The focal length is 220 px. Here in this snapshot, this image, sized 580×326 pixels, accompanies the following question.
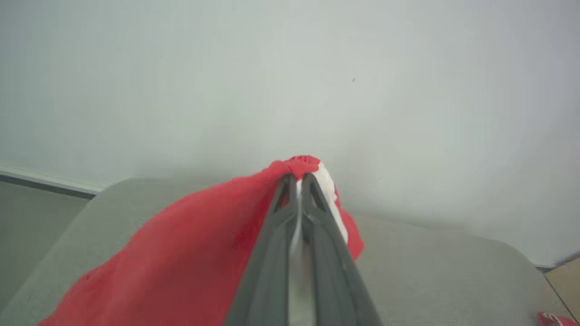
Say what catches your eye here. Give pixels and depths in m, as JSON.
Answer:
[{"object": "dark baseboard strip", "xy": [45, 183], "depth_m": 0.617}]

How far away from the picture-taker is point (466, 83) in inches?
16.98

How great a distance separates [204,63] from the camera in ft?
1.37

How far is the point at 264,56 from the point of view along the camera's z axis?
0.41 meters

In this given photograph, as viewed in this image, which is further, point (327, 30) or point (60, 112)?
point (60, 112)

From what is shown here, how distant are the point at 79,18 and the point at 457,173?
0.89 m

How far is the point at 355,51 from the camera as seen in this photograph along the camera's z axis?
400 mm

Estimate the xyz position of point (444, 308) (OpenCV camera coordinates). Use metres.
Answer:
(0.295, 0.294, 0.409)

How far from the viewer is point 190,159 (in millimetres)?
558

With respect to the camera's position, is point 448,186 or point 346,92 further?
point 448,186

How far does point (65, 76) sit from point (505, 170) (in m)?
1.07

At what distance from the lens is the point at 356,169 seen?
56.9 centimetres

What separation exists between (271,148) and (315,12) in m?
0.29

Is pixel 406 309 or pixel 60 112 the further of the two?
pixel 60 112

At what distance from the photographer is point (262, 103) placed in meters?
0.46

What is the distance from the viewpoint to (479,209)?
669 millimetres

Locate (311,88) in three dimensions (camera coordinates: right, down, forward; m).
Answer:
(0.043, -0.133, 0.443)

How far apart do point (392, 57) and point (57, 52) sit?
64.1cm
